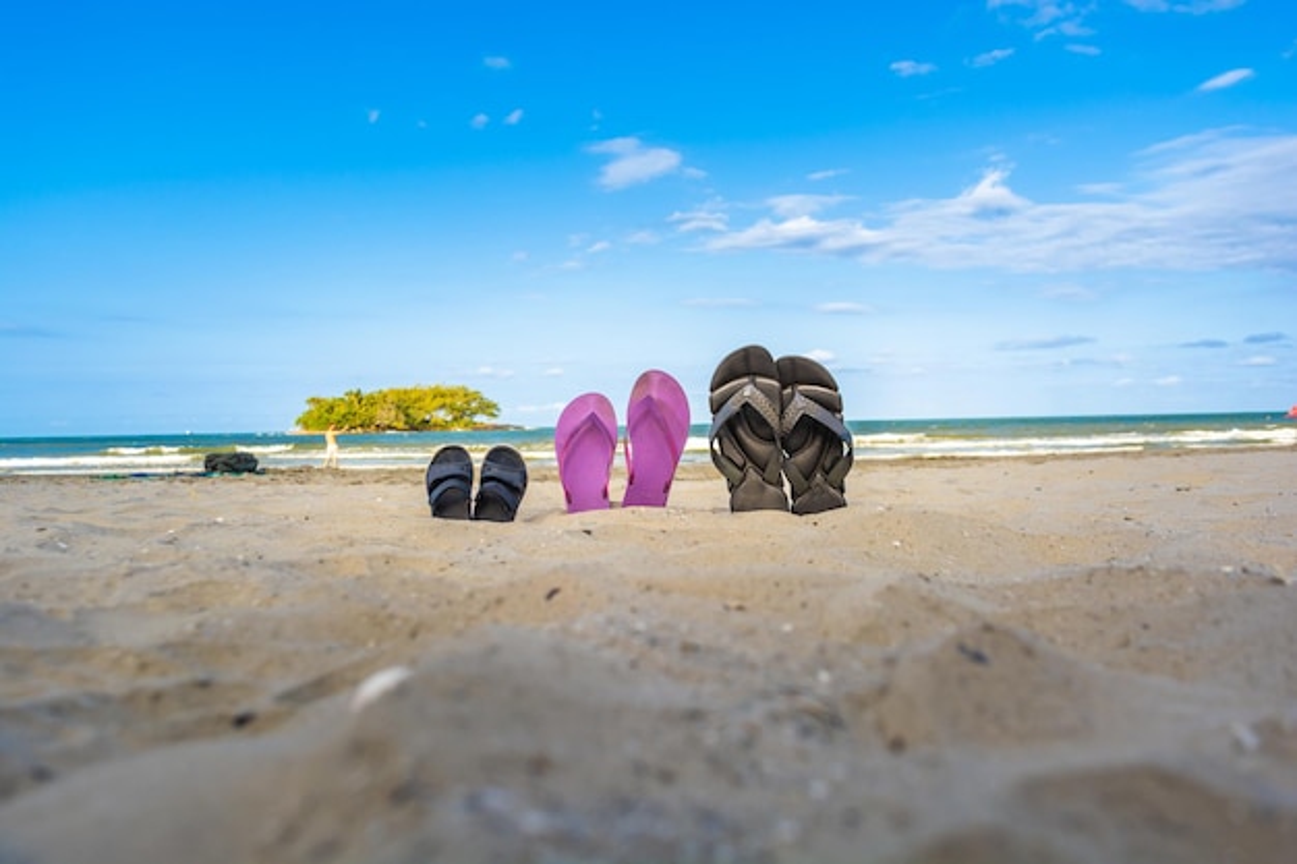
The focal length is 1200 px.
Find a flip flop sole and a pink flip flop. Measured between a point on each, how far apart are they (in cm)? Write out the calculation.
Flip flop sole: at (748, 429), depth ~ 181.8 cm
Pink flip flop: at (653, 438), depth ~ 196.8 cm
Gap in the image plane ~ 14.4 cm
Depth gap = 196.8 - 181.8 = 15.0 cm
Distance = sqrt(gap in the image plane**2 + depth gap**2) = sqrt(14.4**2 + 15.0**2) = 20.8 cm
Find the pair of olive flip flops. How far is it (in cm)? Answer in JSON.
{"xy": [780, 434], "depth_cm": 180.6}
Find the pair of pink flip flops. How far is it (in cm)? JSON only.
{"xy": [641, 444], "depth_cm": 196.9}
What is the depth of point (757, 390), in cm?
181.9
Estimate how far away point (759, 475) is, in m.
1.79
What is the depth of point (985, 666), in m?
0.92
